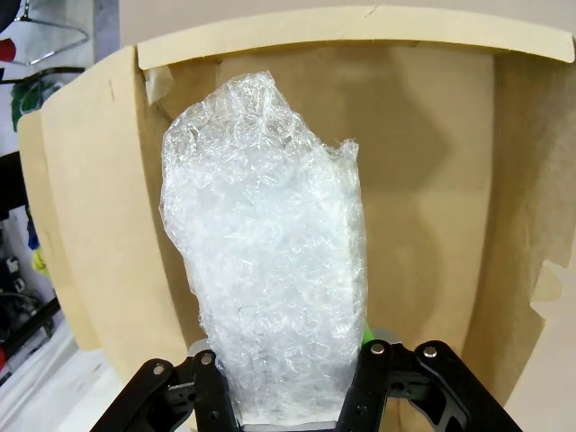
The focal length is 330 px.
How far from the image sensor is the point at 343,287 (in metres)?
0.096

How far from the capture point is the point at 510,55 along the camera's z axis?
140mm

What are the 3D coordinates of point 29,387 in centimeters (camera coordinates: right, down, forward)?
(-113.6, 72.4, 95.5)

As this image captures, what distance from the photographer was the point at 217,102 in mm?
86

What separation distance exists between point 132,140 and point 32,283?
2.221 metres

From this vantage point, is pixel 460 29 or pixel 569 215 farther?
pixel 569 215

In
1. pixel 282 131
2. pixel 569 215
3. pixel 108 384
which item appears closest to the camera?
pixel 282 131

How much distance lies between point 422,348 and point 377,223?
0.386ft

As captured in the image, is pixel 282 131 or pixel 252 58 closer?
pixel 282 131

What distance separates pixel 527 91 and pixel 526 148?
0.101ft

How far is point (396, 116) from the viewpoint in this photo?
0.184 meters

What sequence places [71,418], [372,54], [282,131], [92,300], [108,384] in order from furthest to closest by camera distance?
[108,384]
[71,418]
[92,300]
[372,54]
[282,131]

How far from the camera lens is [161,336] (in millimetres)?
165

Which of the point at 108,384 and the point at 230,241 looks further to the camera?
the point at 108,384

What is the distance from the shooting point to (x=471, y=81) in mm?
167

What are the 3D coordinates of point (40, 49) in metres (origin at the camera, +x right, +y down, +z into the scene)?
(-1.224, -0.843, 1.095)

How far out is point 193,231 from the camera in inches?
3.58

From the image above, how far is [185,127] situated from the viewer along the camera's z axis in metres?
0.088

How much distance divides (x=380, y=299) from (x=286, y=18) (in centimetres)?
19.3

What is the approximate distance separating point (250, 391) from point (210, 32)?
0.131 m

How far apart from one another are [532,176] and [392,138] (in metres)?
0.087

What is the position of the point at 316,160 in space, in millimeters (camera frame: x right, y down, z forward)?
(7, -16, 85)

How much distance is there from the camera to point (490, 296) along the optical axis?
0.192 m
